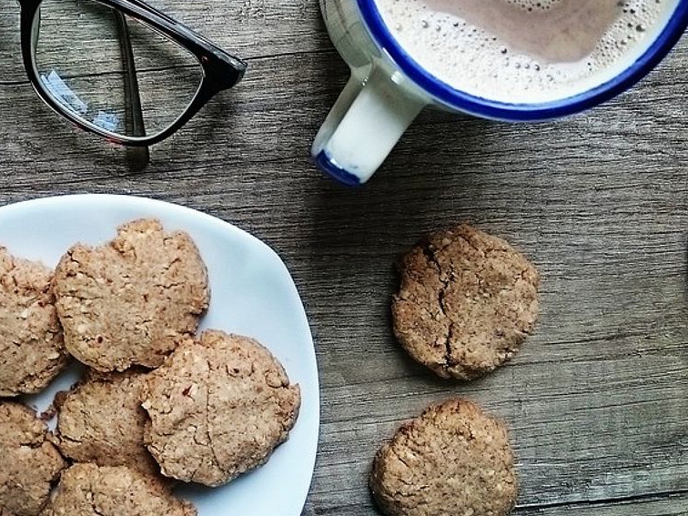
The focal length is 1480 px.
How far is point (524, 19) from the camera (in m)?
0.412
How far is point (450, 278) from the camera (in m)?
0.471
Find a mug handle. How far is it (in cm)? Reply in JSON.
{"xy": [364, 127], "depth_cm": 39.8}
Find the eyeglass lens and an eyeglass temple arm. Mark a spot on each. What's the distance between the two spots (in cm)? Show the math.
Eyeglass lens: pixel (111, 68), depth: about 47.0 cm
Eyeglass temple arm: pixel (132, 97), depth: about 47.0 cm
Gap across the image: about 1.1 cm
Depth gap = 47.0 - 47.0 = 0.0 cm
Total distance = sqrt(gap across the image^2 + depth gap^2) = sqrt(1.1^2 + 0.0^2) = 1.1 cm
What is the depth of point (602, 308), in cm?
49.0
